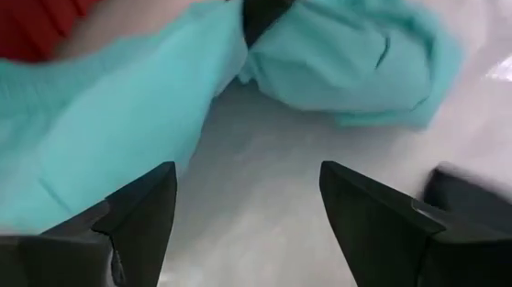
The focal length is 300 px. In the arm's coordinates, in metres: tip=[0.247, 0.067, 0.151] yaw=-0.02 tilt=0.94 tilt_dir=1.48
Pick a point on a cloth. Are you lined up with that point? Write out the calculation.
Cloth: at (108, 131)
Going straight down, the gripper lands at: (217, 253)
Error right in the picture ≈ -0.064 m
Error up in the picture ≈ 0.035 m
Picture right, in the arm's axes = (cos(yaw), sin(yaw)) = (cos(-0.02), sin(-0.02)) = (1.000, -0.020)
Picture up, in the arm's axes = (-sin(yaw), cos(yaw)) = (0.020, 1.000)
Move = error right · picture right + error up · picture up = -0.064 · (1.000, -0.020) + 0.035 · (0.020, 1.000) = (-0.063, 0.036) m
Goal = tip + move = (0.247, 0.067) + (-0.063, 0.036) = (0.184, 0.103) m
Length of the move = √((-0.063)² + 0.036²) = 0.073 m
Lined up (within 0.02 m)? 0.073 ≥ 0.02, so no
